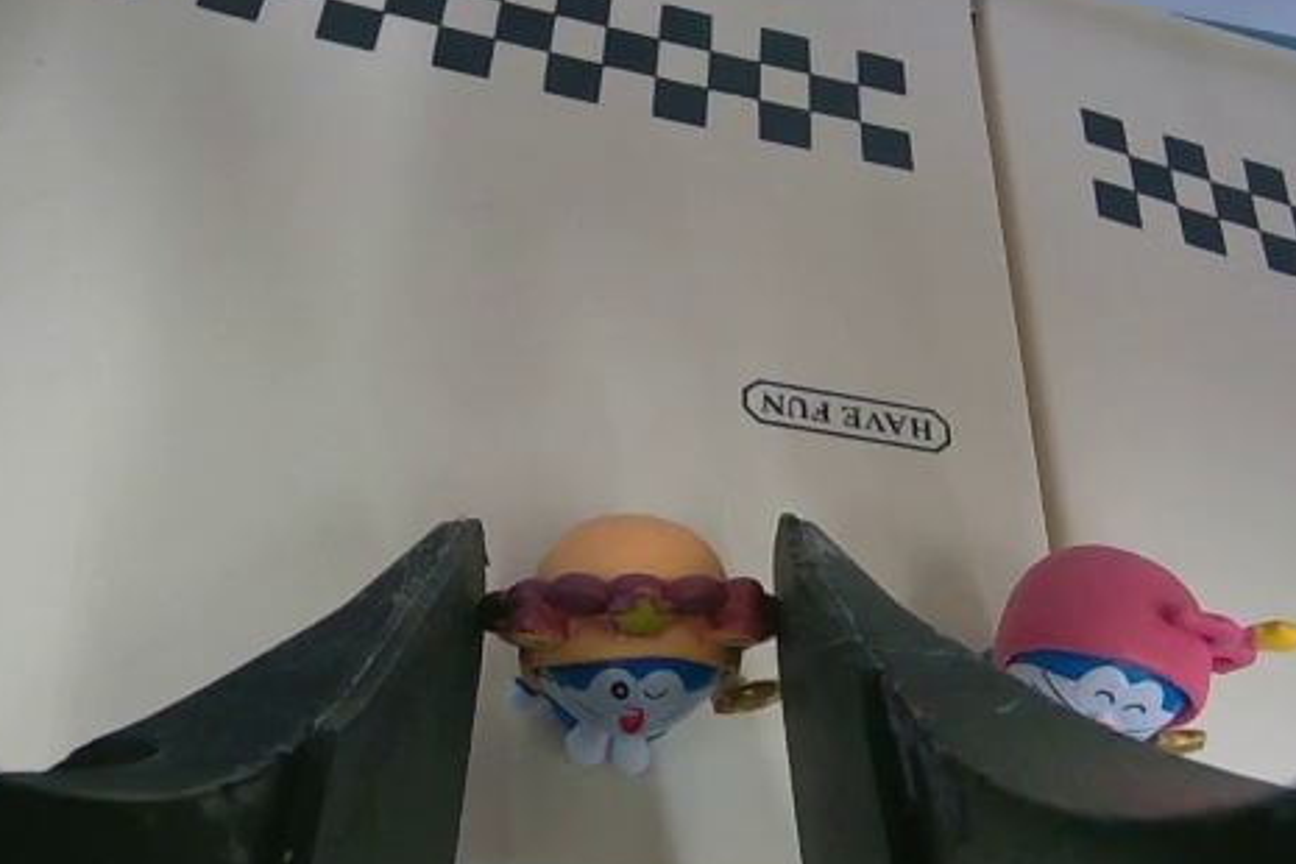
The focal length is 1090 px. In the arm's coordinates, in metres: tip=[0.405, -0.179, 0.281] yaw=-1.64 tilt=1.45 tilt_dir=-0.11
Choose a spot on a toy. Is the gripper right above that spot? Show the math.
Toy: at (634, 628)
Spot straight below the gripper: (625, 548)
Error right in the image ≈ 0.000 m
Error up in the image ≈ -0.013 m
Image right, in the arm's axes = (cos(yaw), sin(yaw)) = (cos(-1.64), sin(-1.64)) = (-0.069, -0.998)
Image up, in the arm's axes = (-sin(yaw), cos(yaw)) = (0.998, -0.069)
Move = error right * image right + error up * image up = 0.000 * (-0.069, -0.998) + (-0.013) * (0.998, -0.069) = (-0.013, 0.001) m
New position = tip + move = (0.405, -0.179) + (-0.013, 0.001) = (0.392, -0.178) m
Length of the move = sqrt((-0.013)^2 + 0.001^2) = 0.013 m
Lined up (within 0.02 m)? 0.013 < 0.02, so yes
